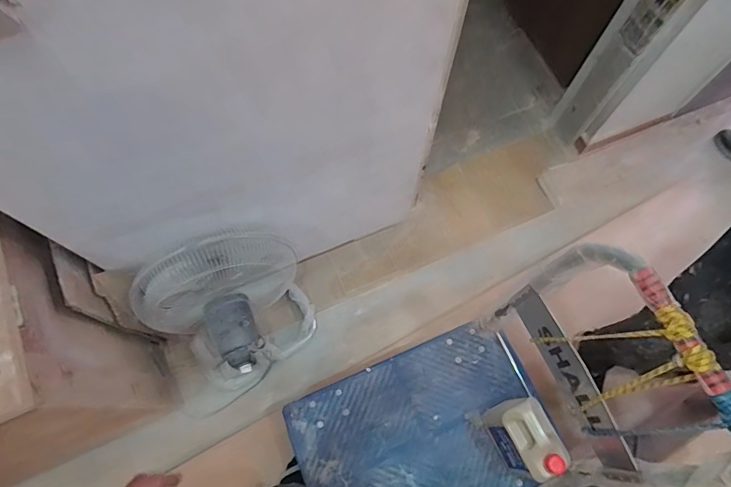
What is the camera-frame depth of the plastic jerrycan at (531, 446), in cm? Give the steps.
Opposite edges: (503, 401), (551, 479)
Physical size parallel to the image plane ~ 24.3 cm
Apparent size = sqrt((551 - 503)**2 + (479 - 401)**2) = 92 px
Focal length ~ 450 px
Distance = focal length * physical size / apparent size = 450 * 24.3 / 92 = 118.9 cm
